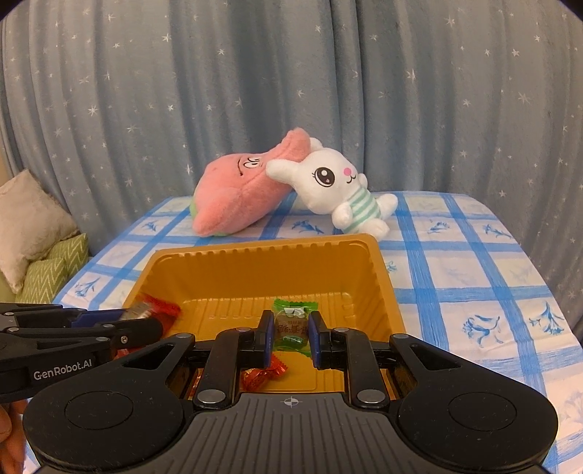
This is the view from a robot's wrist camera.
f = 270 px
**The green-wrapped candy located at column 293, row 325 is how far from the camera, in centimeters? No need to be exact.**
13 cm

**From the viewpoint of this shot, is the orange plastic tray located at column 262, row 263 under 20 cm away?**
no

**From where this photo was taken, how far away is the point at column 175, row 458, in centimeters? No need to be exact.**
4 cm

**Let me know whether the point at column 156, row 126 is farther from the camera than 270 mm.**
yes

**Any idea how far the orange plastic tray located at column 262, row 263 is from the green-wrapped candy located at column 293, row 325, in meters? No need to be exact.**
0.18 m

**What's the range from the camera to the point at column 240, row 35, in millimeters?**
486 mm

